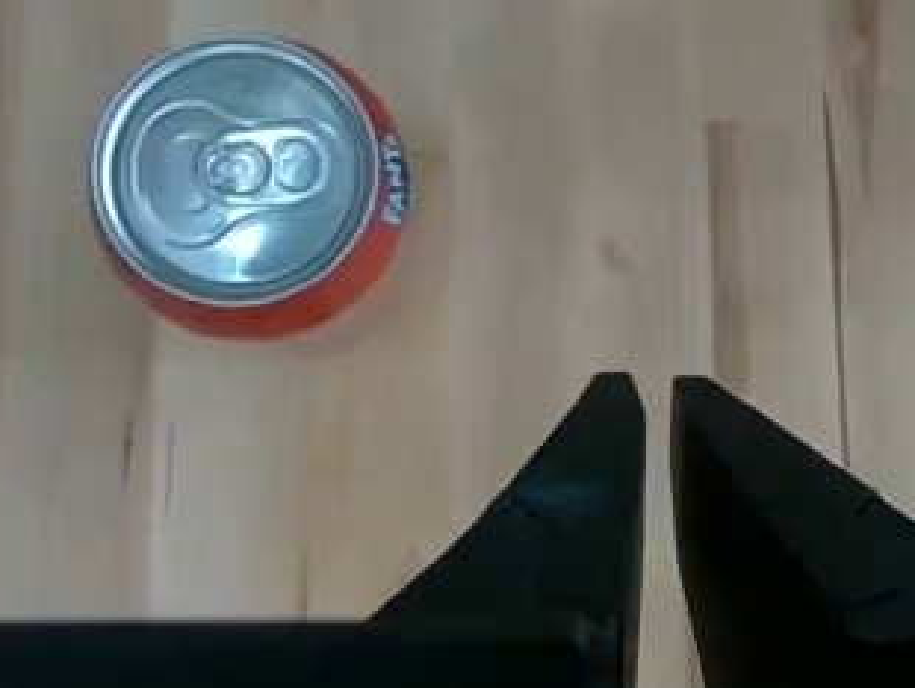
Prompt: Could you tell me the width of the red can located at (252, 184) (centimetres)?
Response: 6.0

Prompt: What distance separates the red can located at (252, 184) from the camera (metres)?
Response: 0.186

